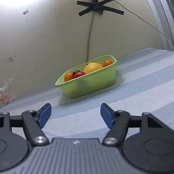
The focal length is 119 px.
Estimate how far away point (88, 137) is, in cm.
16.1
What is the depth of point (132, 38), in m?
0.468
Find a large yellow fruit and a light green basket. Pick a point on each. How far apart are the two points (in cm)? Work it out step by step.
Large yellow fruit: pixel (92, 67), depth ≈ 29.9 cm
Light green basket: pixel (91, 85), depth ≈ 28.8 cm
Gap in the image plane ≈ 4.6 cm
Depth gap = 29.9 - 28.8 = 1.1 cm
Straight-line distance = √(gap in the image plane² + depth gap²) = √(4.6² + 1.1²) = 4.7 cm
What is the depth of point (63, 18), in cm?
47.6
